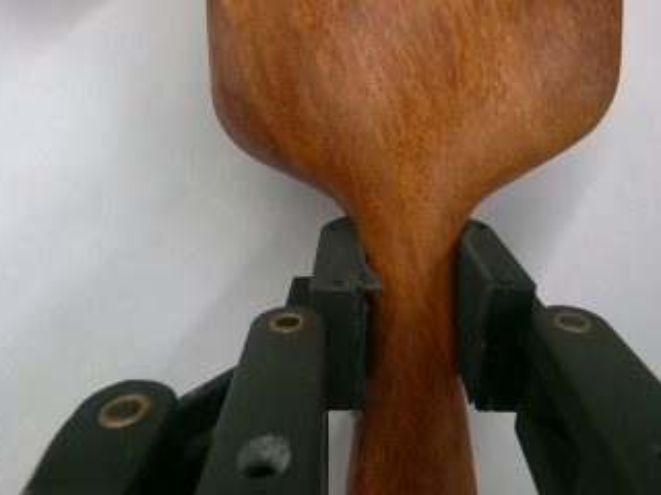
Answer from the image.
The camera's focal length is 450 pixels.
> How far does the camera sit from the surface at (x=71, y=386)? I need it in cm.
12.2
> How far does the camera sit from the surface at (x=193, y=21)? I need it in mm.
166
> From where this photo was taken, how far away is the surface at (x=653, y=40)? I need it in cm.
15.5
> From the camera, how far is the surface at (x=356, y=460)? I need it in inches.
3.3
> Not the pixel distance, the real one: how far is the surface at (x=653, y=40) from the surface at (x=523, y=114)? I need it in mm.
123
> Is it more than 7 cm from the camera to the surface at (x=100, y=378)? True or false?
true
